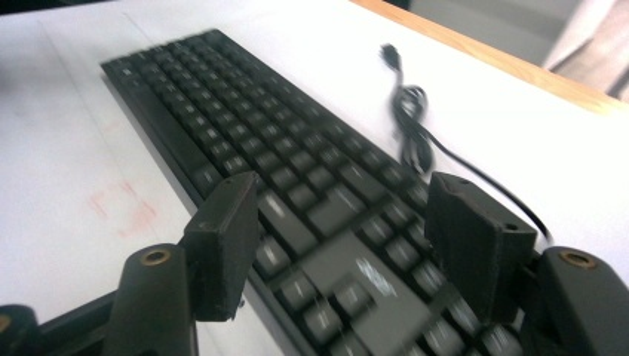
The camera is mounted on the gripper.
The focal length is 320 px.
farther from camera: the point at (481,202) or the point at (147,37)?
a) the point at (147,37) b) the point at (481,202)
Answer:
a
The point at (481,202) and the point at (521,106): distance?
a) 8.3 in b) 5.9 in c) 16.7 in d) 11.8 in
Answer:
d
What's the spatial distance between the point at (282,159) and the point at (353,333)?
a) 1.3 in b) 2.4 in c) 4.7 in d) 9.2 in
Answer:
c
i need the depth for the point at (282,159)
a) 77.2 in b) 8.8 in c) 37.5 in d) 18.2 in
Answer:
b
Compute the depth of the point at (355,244) in camera coordinates.
a) 7.2 in b) 15.7 in c) 3.3 in d) 1.5 in
Answer:
a
Could you work out the distance between the point at (147,37) and the point at (355,244)?
a) 14.1 in b) 93.7 in c) 49.8 in d) 26.5 in
Answer:
a
How far from the camera would you say the point at (521,106) is?
a) 12.6 in b) 26.3 in
Answer:
a
